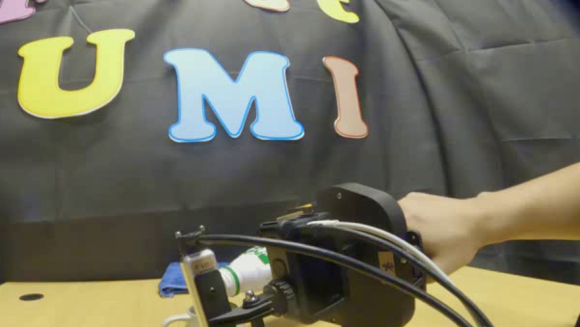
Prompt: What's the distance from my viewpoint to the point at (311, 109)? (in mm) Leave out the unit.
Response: 930

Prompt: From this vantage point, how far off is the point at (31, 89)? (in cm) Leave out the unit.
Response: 59.8

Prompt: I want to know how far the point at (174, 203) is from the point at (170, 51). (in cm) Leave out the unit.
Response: 49.9

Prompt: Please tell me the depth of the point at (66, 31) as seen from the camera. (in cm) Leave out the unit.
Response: 68.4

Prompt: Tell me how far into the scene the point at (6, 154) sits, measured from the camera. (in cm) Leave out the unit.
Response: 53.6

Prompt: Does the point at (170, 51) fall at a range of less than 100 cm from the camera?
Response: yes

